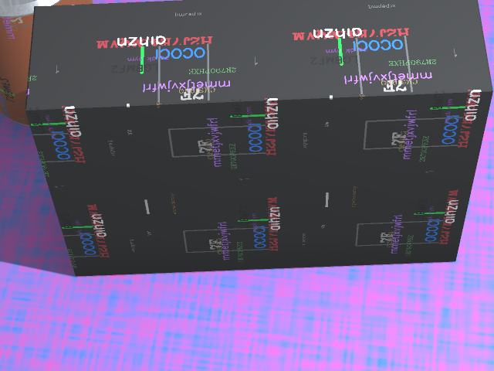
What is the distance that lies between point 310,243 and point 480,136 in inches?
4.92

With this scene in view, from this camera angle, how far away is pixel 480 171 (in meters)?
0.732

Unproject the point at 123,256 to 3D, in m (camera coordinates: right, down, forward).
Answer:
(-0.068, 0.039, 0.683)

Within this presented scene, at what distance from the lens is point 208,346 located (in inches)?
26.58

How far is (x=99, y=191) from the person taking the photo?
628 millimetres

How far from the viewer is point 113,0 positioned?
0.813 meters

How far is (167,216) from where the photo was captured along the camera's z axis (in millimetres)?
649

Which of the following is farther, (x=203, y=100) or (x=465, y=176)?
(x=465, y=176)

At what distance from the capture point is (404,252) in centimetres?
68.8

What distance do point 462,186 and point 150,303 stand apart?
18.5 cm

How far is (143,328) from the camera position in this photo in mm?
683

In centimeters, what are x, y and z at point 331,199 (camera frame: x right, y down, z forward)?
(4.4, 0.7, 64.0)

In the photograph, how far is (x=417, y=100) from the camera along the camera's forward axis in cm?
57.1

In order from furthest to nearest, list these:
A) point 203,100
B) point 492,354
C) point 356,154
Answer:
point 492,354 → point 356,154 → point 203,100

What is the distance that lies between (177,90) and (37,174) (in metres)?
0.196

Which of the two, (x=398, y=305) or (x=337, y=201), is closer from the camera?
(x=337, y=201)

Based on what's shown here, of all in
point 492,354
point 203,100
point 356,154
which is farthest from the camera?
point 492,354

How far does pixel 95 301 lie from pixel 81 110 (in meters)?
0.157

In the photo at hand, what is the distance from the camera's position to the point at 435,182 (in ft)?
2.063

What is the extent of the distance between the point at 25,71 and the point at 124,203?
12.1 centimetres

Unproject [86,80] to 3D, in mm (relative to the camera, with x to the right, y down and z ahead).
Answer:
(-75, -49, 576)

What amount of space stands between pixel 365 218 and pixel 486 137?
12.8 cm
